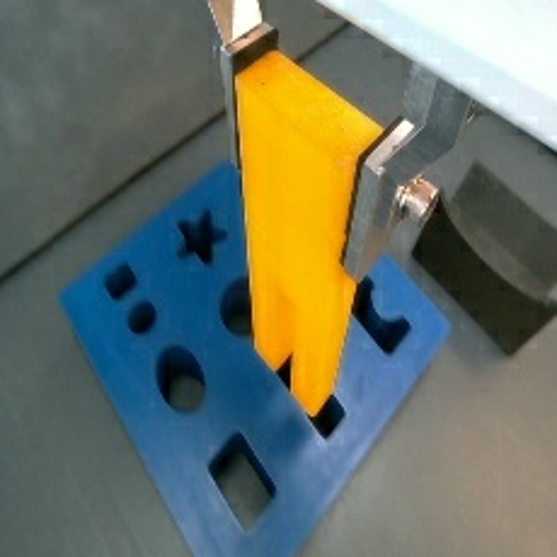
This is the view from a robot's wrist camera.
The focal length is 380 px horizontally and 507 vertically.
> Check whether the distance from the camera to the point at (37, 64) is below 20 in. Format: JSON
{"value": true}
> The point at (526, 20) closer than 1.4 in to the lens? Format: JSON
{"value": false}
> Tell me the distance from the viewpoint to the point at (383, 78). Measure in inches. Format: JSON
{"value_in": 20}
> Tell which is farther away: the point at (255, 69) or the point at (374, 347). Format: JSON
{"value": "point at (374, 347)"}
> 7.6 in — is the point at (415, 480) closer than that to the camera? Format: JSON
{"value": false}
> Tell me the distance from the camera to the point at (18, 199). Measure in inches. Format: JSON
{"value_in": 14}
